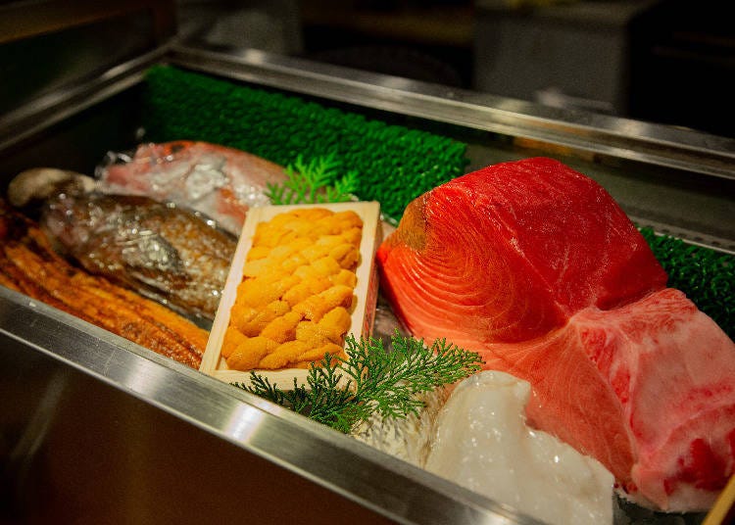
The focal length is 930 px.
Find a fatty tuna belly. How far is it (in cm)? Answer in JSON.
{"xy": [513, 254], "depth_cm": 58.2}
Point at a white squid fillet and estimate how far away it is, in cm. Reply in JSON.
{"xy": [515, 455], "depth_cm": 52.3}
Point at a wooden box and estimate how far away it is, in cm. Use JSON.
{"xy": [236, 276], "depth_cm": 65.5}
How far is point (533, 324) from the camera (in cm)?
59.0
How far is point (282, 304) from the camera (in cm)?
60.8
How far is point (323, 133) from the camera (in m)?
0.780
